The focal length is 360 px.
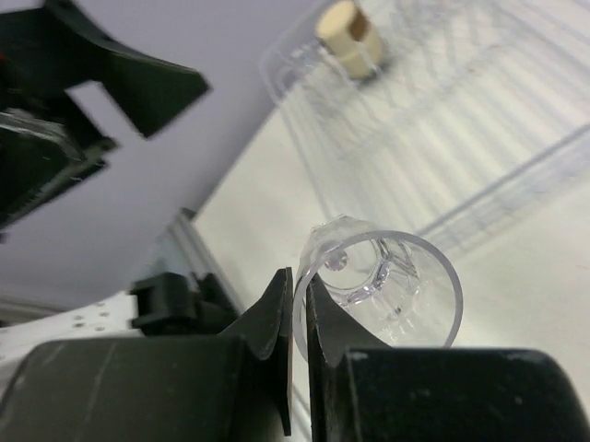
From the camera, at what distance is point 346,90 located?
58.4 centimetres

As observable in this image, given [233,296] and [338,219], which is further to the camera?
[233,296]

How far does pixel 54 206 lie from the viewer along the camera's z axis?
61.7cm

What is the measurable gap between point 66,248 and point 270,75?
0.50 meters

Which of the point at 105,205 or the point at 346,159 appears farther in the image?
the point at 105,205

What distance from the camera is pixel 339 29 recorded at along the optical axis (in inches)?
18.99

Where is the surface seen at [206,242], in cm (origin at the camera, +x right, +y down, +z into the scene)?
(-17.8, 3.0, 67.8)

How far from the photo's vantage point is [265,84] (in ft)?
2.24

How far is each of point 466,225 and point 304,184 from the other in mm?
257

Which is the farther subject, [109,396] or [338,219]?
[338,219]

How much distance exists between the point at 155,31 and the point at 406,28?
0.39m

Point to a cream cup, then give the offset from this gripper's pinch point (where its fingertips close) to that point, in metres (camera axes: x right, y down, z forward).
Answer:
(348, 32), offset (0.064, -0.278, 0.334)

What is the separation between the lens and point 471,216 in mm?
398

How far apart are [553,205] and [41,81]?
431 millimetres

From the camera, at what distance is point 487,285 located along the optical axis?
1.196 ft

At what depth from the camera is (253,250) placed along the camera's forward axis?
23.30 inches

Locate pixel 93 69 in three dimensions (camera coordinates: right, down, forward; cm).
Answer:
(-13.2, -10.0, 22.7)

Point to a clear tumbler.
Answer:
(378, 276)

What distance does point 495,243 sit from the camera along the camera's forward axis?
37.3 centimetres
